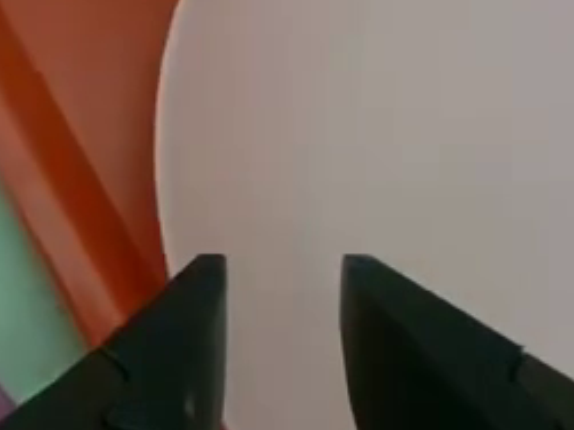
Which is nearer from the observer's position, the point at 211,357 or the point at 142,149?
the point at 211,357

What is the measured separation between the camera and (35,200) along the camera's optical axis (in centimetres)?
15.9

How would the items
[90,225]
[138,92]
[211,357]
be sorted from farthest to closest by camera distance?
[138,92]
[90,225]
[211,357]

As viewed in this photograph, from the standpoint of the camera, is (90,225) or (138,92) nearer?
(90,225)

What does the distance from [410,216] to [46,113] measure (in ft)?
0.33

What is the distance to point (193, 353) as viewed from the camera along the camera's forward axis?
0.249 ft

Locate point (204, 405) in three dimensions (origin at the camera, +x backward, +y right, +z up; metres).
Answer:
(-0.082, -0.009, -0.021)

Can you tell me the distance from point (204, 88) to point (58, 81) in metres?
0.04

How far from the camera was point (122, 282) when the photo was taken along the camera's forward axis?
167mm

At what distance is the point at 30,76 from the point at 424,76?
11.3 centimetres

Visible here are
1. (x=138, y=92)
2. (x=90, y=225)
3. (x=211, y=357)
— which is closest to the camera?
(x=211, y=357)

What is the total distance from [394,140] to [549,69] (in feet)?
0.20

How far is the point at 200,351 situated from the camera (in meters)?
0.08

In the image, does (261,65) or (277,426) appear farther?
(261,65)

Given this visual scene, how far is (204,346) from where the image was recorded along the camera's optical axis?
80mm

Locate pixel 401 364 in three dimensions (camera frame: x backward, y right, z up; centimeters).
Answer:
(-8.0, 1.1, -1.5)

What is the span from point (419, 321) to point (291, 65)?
12.9 centimetres

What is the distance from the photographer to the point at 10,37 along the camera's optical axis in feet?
0.57

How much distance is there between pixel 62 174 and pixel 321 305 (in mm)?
71

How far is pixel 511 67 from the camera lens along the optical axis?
9.16 inches

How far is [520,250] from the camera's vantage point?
0.22 m

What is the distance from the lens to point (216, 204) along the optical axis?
17.8 cm

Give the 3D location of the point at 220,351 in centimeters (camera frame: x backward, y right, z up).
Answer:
(-9.3, -0.9, -1.7)
